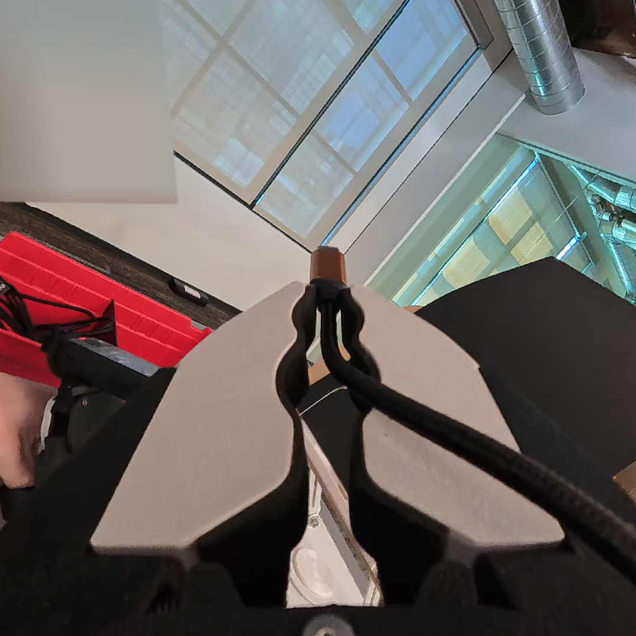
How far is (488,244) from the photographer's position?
15.927ft

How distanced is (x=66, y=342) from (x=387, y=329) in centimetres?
31.7

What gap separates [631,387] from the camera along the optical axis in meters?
0.486

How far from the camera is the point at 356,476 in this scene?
73 millimetres

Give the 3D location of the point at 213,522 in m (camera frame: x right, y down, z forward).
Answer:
(-0.015, 0.029, 0.067)

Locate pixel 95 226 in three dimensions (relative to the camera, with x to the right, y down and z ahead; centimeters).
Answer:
(-136.8, -56.7, 297.0)

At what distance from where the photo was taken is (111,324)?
0.572 m

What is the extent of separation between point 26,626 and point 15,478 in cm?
33.8

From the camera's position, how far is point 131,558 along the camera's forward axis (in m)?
0.064

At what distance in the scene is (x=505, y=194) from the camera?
180.08 inches

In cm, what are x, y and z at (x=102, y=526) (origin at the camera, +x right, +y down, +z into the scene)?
(-3.0, 2.9, 6.7)

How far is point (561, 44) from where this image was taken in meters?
2.886

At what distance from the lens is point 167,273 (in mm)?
3453

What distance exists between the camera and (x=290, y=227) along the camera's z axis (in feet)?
12.076
